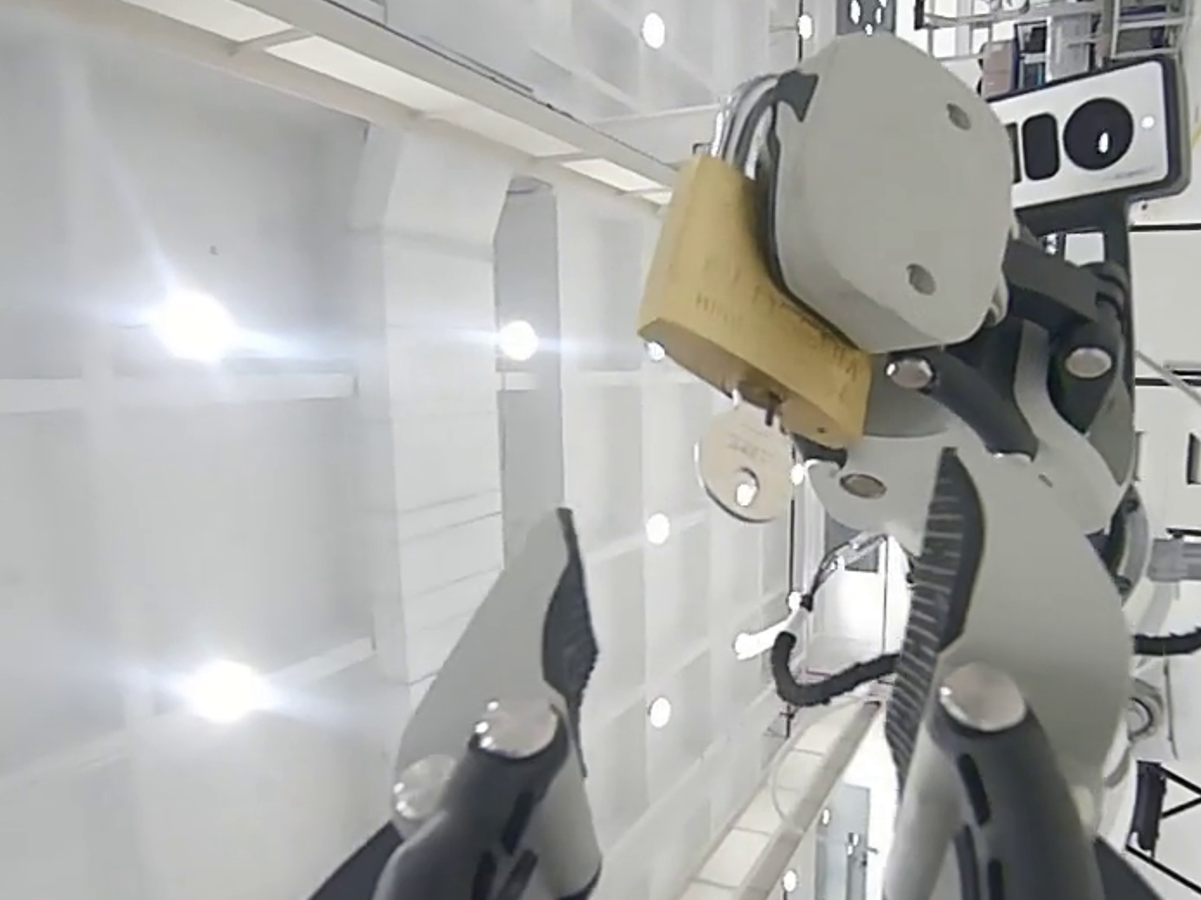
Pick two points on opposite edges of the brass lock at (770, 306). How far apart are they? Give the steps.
Physical size ≈ 4.4 cm
Edges: (658, 235), (870, 369)
Size in the image = sqrt((870 - 658)^2 + (369 - 235)^2) = 251 px
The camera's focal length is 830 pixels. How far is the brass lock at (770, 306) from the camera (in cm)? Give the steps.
Distance = focal length * physical size / size in the image = 830 * 4.4 / 251 = 14.5 cm
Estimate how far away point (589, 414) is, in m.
4.71
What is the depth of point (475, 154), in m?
3.62
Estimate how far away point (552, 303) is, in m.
4.32
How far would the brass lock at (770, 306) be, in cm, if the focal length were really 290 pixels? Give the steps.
Distance = focal length * physical size / size in the image = 290 * 4.4 / 251 = 5.1 cm
